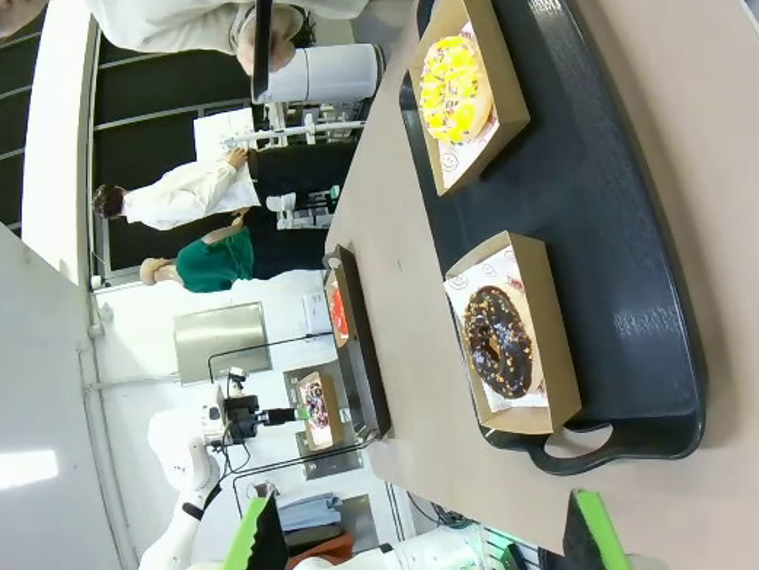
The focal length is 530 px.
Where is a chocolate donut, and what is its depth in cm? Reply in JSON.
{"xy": [500, 343], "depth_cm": 40.7}
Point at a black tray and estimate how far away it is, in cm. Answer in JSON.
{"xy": [567, 185], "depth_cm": 33.5}
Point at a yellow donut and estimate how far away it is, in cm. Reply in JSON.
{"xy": [455, 102], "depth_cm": 38.3}
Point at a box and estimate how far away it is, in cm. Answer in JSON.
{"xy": [513, 110], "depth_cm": 33.7}
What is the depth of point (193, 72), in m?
3.883
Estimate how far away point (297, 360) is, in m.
4.417
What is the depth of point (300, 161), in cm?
263.8
